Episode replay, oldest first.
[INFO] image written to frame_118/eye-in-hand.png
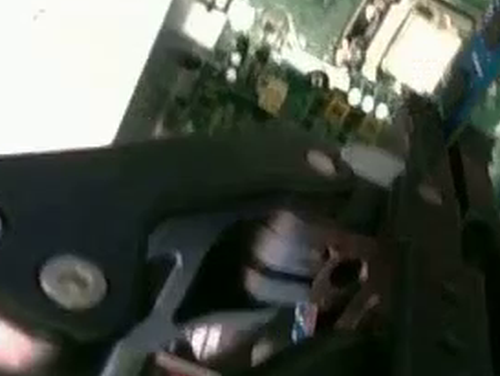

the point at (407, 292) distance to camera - 3.5 inches.
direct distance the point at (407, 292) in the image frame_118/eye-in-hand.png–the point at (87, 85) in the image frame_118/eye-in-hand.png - 5.6 inches.
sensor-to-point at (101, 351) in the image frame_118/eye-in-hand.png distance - 2.9 inches.
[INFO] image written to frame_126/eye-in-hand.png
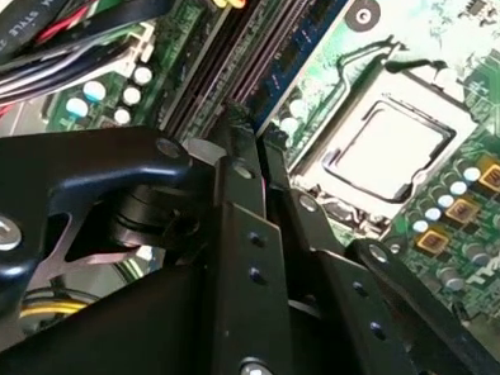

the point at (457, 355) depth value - 3.9 inches.
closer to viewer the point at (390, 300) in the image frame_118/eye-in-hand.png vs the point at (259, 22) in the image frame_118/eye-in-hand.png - The point at (390, 300) in the image frame_118/eye-in-hand.png.
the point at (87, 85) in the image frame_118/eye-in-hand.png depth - 8.2 inches.
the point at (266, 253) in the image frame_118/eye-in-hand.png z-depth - 4.3 inches.
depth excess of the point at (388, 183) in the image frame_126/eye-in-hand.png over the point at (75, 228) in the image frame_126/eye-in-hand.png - 4.2 inches.
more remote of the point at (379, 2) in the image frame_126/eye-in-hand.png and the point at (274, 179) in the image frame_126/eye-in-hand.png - The point at (379, 2) in the image frame_126/eye-in-hand.png.
